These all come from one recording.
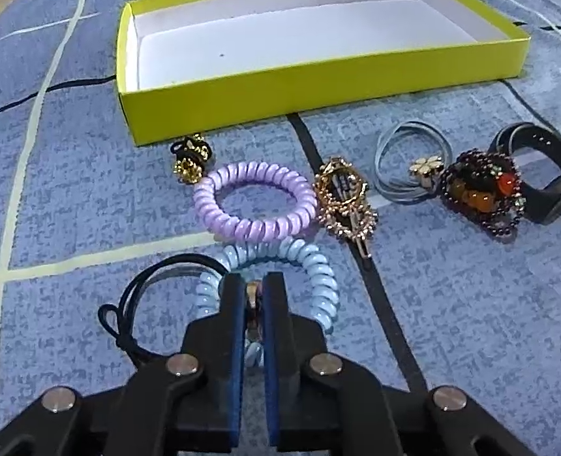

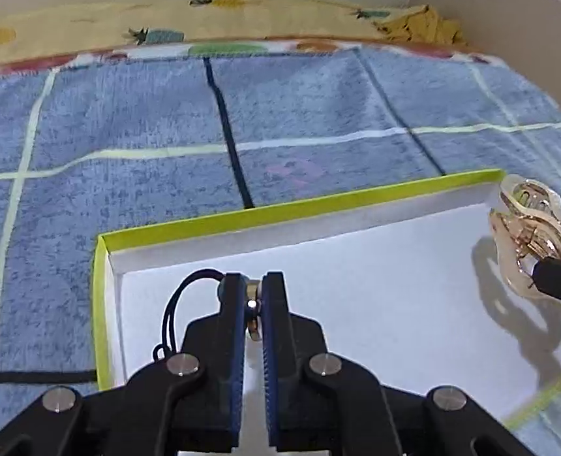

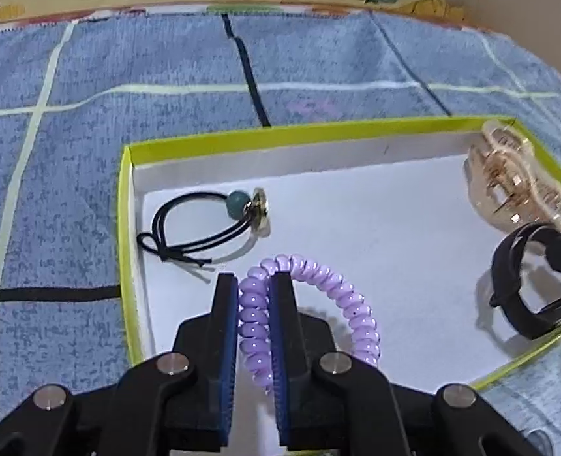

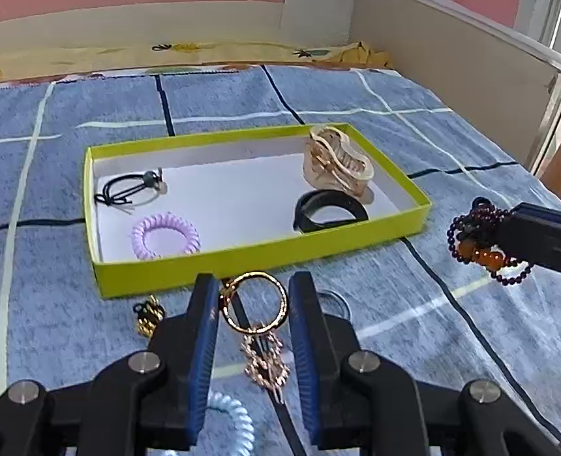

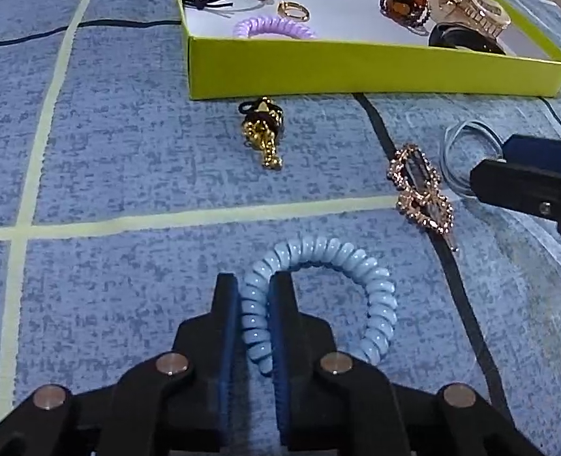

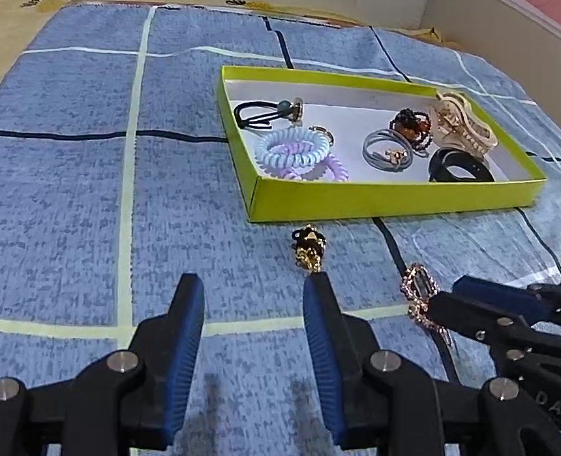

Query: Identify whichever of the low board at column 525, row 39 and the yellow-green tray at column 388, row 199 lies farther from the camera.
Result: That would be the low board.
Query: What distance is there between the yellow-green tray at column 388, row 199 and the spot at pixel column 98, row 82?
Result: It's about 26.6 cm.
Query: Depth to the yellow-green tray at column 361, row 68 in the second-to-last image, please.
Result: Somewhere near 18.9 cm.
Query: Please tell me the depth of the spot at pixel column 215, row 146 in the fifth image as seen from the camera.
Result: About 16.8 cm.
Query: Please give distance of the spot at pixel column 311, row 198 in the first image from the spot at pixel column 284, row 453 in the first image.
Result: It comes to 10.5 cm.
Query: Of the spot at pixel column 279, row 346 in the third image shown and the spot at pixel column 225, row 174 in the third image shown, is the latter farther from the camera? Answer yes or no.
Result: yes
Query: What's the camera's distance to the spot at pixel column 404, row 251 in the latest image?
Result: Close to 25.3 cm.
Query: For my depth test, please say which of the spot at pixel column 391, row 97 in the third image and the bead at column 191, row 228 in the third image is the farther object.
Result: The spot at pixel column 391, row 97 in the third image sits farther back.
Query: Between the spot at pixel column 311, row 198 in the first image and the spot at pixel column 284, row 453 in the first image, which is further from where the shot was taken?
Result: Farther: the spot at pixel column 311, row 198 in the first image
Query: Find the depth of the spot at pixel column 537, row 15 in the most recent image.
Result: Somewhere near 90.4 cm.
